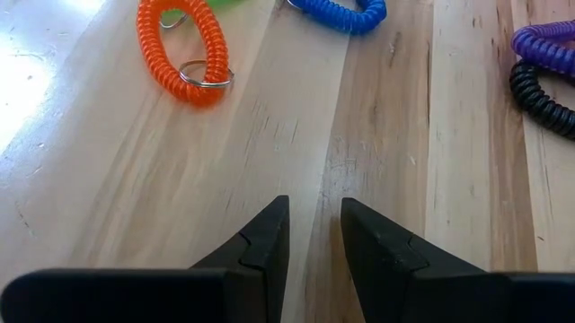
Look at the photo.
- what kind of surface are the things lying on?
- a light wooden tabletop
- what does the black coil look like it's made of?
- it looks like it's made of flexible plastic.
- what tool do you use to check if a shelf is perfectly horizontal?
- a spirit level
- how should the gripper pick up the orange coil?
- pinch it gently across one side of the loop and lift without stretching it.
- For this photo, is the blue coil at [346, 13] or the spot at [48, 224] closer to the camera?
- The spot at [48, 224]
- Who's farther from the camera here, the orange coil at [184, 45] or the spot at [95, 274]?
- The orange coil at [184, 45]
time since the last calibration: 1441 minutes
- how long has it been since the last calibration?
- 1441 minutes
